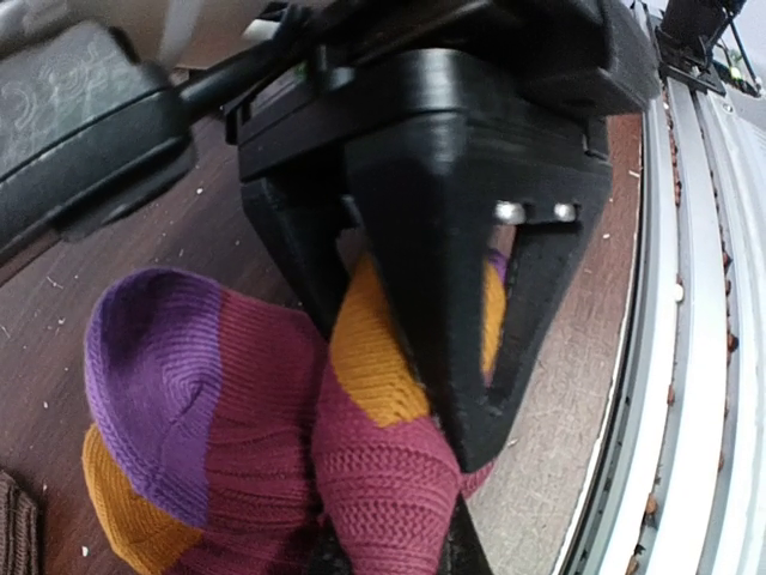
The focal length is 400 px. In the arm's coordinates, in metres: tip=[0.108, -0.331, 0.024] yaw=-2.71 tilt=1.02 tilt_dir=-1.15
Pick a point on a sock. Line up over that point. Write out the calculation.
Sock: pixel (387, 466)
Going straight down, the gripper lands at: (397, 505)
Offset right in the image ≈ -0.002 m
Offset up in the image ≈ 0.005 m
Image right, in the arm's axes = (cos(yaw), sin(yaw)) = (cos(-2.71), sin(-2.71)) = (-0.908, -0.418)
Image up, in the arm's axes = (-sin(yaw), cos(yaw)) = (0.418, -0.908)
Move = offset right × image right + offset up × image up = -0.002 × (-0.908, -0.418) + 0.005 × (0.418, -0.908) = (0.004, -0.004) m
New position = tip + move = (0.108, -0.331) + (0.004, -0.004) = (0.112, -0.335) m
Distance to move = √(0.004² + (-0.004)²) = 0.006 m
Lined up before the move (within 0.02 m)? 0.006 < 0.02, so yes
